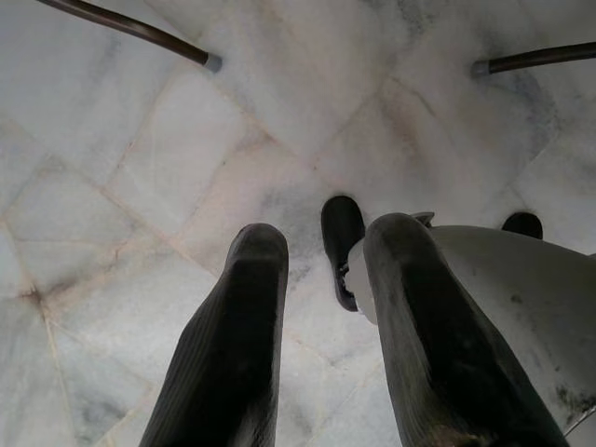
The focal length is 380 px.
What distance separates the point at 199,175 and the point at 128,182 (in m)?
0.12

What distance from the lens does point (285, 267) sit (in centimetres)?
8.7

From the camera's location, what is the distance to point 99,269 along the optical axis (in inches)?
26.21

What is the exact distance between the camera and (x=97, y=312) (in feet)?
2.21

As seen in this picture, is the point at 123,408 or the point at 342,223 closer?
the point at 342,223

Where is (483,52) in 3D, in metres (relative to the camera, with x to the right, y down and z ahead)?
(0.311, -0.287, 0.641)

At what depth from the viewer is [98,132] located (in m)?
0.65

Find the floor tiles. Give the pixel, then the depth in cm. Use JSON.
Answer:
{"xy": [111, 168], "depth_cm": 65.1}

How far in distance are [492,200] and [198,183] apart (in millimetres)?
509

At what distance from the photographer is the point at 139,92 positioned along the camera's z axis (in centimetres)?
64.5

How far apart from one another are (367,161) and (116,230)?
450 mm

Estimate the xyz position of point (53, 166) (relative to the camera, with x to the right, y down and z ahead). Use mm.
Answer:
(-426, -96, 651)

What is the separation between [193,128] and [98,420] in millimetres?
556

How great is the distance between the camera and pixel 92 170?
0.65 m

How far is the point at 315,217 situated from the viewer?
25.98 inches

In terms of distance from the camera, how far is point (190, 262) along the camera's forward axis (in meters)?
0.67
